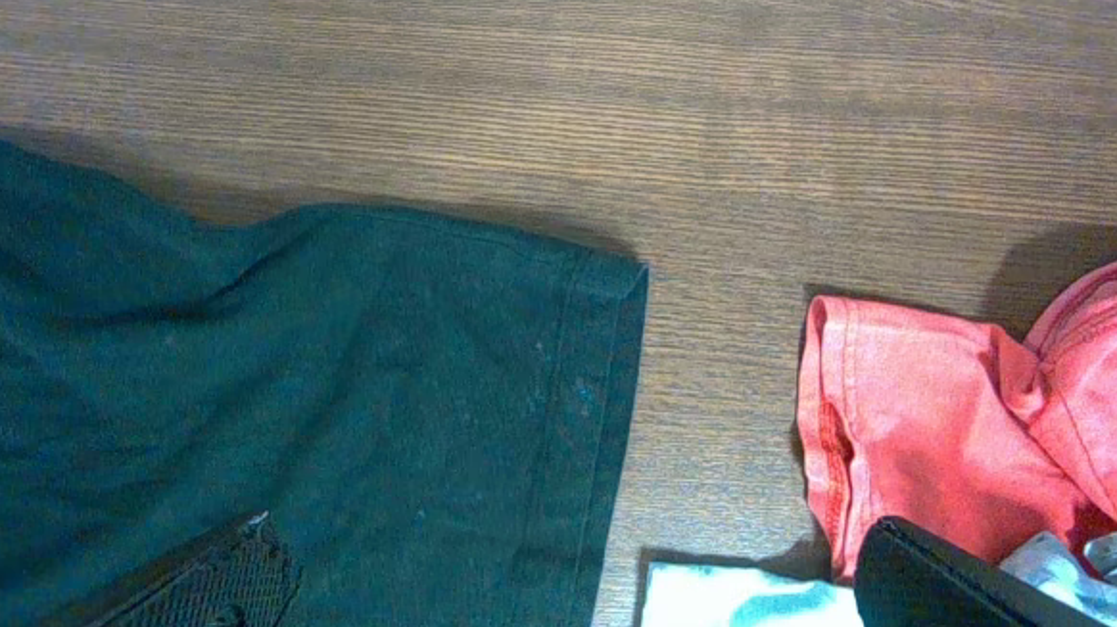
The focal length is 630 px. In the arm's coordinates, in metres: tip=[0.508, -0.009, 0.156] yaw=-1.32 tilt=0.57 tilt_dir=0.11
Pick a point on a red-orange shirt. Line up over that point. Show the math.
Red-orange shirt: at (922, 436)
Where the gripper would land: (536, 459)
Gap right in the image ≈ 0.162 m
Gap up in the image ≈ 0.009 m
Image right, in the arm's axes = (cos(yaw), sin(yaw)) = (cos(-1.32), sin(-1.32)) = (0.248, -0.969)
Image up, in the arm's axes = (-sin(yaw), cos(yaw)) = (0.969, 0.248)
Move = gap right * image right + gap up * image up = 0.162 * (0.248, -0.969) + 0.009 * (0.969, 0.248) = (0.049, -0.155) m
Target = tip + move = (0.508, -0.009) + (0.049, -0.155) = (0.557, -0.164) m
Distance to move = sqrt(0.049^2 + (-0.155)^2) = 0.163 m
Lined up already (within 0.02 m)? 0.163 >= 0.02, so no
